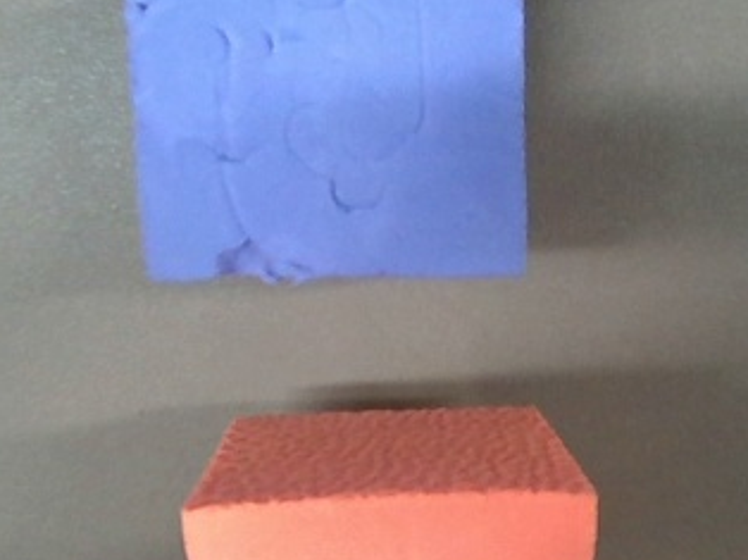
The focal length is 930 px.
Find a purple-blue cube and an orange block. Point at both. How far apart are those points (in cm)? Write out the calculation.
Purple-blue cube: pixel (327, 89), depth ≈ 14.3 cm
Orange block: pixel (391, 539), depth ≈ 12.9 cm
Difference across the image ≈ 6.8 cm
Depth difference = 14.3 - 12.9 = 1.4 cm
Straight-line distance = sqrt(difference across the image^2 + depth difference^2) = sqrt(6.8^2 + 1.4^2) = 6.9 cm
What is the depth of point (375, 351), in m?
0.212
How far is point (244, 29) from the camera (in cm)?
14.1
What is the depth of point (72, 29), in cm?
19.6
